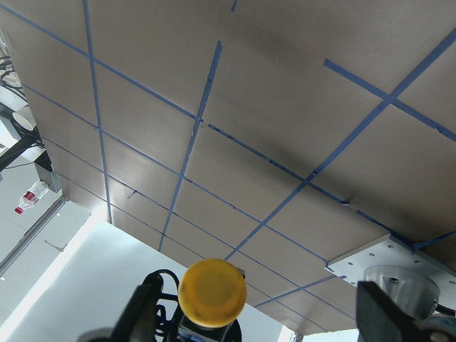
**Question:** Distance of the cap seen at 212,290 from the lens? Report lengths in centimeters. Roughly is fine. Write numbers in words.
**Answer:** eighteen centimetres

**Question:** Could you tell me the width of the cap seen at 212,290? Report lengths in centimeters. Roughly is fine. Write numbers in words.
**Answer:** four centimetres

